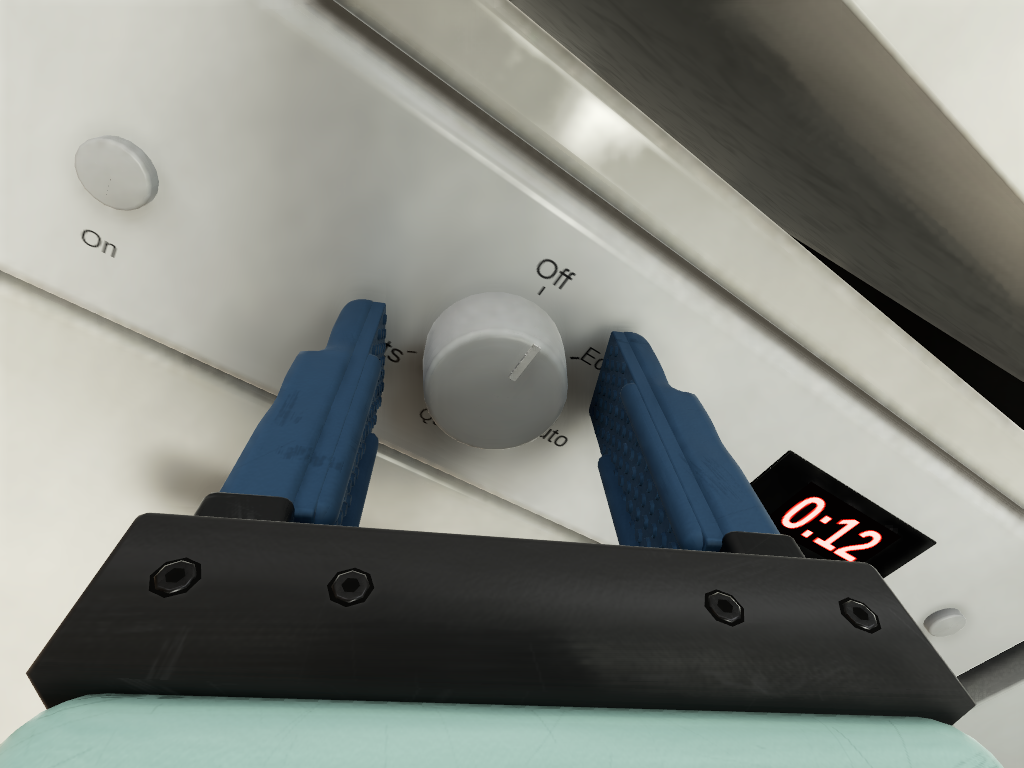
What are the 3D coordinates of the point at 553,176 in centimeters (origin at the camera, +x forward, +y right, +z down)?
(14.5, 1.1, -5.6)

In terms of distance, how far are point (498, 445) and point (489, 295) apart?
4.1 centimetres

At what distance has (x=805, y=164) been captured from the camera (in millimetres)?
230

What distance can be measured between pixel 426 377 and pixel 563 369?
0.114 ft

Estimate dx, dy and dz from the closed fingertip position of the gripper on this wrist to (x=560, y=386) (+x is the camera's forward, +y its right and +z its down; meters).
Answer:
(-0.015, 0.017, 0.007)

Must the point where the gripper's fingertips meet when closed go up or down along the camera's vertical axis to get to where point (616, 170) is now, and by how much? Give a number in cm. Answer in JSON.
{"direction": "up", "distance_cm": 4.8}

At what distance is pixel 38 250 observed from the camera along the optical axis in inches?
5.31

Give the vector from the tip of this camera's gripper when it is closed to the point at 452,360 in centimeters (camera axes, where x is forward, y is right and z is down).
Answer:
(-2.1, -1.0, 0.1)

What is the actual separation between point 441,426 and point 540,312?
40 mm

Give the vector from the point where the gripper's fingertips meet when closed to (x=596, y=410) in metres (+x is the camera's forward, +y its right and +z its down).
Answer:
(0.001, 0.029, 0.014)

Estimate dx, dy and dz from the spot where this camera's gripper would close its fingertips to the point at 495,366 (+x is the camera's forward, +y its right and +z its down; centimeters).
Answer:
(-1.9, 0.1, 0.2)

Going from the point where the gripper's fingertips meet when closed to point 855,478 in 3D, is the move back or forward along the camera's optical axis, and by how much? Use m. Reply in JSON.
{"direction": "forward", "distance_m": 0.039}

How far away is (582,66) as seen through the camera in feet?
0.41

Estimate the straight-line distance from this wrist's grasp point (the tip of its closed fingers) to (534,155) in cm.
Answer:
6.1

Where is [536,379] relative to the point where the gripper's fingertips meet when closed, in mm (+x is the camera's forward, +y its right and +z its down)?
(-16, 11, 6)

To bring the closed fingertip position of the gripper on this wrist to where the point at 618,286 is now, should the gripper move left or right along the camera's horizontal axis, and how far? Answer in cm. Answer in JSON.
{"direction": "right", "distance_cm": 3.4}

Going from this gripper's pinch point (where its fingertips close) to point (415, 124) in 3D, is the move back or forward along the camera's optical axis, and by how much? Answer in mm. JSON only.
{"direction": "back", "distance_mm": 29}

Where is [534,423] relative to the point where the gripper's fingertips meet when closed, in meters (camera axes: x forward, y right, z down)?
(-0.009, 0.011, 0.017)

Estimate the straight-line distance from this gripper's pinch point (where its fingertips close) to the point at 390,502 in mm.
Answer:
74

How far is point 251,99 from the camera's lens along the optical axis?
0.392 ft
